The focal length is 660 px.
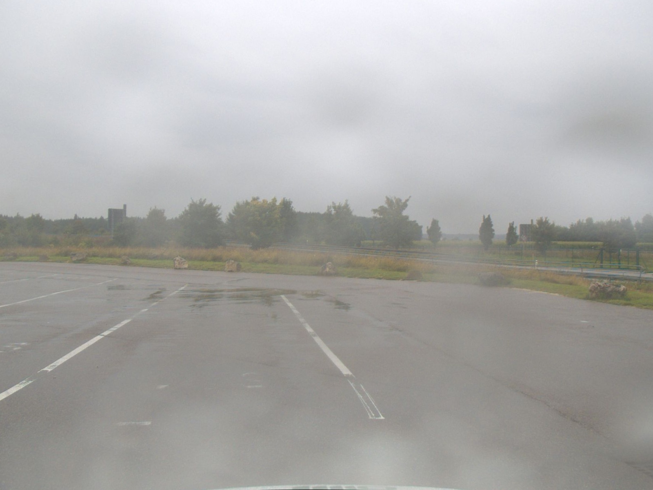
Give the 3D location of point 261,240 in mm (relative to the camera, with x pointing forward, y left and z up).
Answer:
(71644, 7100, 470)

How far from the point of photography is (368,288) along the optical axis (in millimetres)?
23758

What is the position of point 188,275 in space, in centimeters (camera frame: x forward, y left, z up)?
(3299, 692, -143)

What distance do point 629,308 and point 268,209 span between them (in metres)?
57.9

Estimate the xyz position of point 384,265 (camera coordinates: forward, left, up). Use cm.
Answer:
(3330, -292, -99)

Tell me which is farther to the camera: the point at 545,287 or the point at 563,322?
the point at 545,287

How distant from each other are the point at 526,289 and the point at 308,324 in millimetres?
11474

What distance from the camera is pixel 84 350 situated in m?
9.52

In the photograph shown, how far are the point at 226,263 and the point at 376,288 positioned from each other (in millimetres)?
16599

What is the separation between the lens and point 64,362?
8.40 metres

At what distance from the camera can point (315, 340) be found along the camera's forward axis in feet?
35.0

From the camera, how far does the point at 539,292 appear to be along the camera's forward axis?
20.3 metres

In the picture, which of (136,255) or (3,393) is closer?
(3,393)

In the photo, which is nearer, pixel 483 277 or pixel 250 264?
pixel 483 277

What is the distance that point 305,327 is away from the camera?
41.4ft

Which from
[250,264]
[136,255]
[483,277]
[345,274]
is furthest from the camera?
[136,255]

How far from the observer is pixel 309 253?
41729mm

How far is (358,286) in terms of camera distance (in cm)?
2468

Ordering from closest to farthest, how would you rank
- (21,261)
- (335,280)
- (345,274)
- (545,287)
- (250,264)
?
(545,287) < (335,280) < (345,274) < (250,264) < (21,261)

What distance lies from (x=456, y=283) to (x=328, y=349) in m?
16.5

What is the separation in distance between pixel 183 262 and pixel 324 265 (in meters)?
10.3

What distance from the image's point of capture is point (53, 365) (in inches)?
322

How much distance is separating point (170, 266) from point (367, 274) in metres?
14.5
